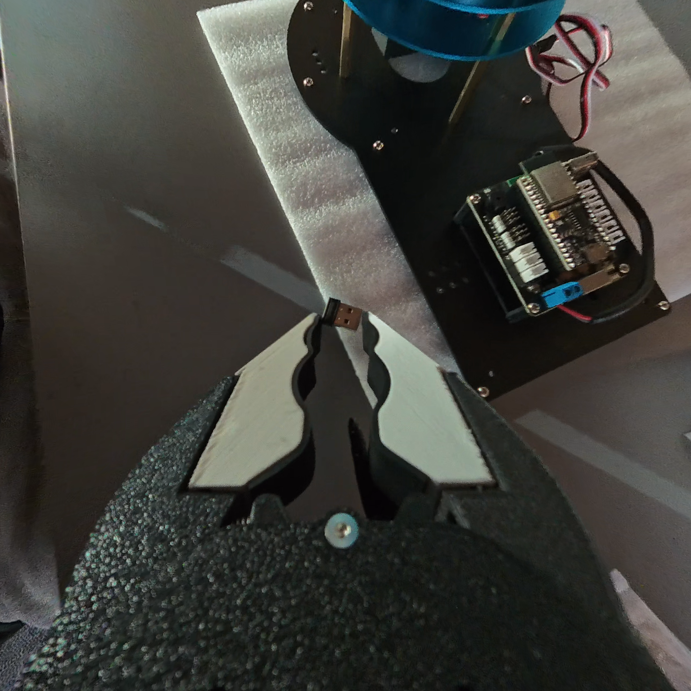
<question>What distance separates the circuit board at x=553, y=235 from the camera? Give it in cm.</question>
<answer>Around 13.1 cm.</answer>
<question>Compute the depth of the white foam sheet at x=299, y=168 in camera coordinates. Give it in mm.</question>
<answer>Around 168 mm.</answer>
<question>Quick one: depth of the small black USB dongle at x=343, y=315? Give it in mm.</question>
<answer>Around 151 mm.</answer>
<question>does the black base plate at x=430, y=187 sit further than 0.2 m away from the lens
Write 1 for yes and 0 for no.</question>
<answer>0</answer>
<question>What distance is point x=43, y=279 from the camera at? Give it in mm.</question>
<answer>Around 148 mm.</answer>
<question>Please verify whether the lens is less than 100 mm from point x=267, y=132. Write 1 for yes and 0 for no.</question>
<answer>0</answer>
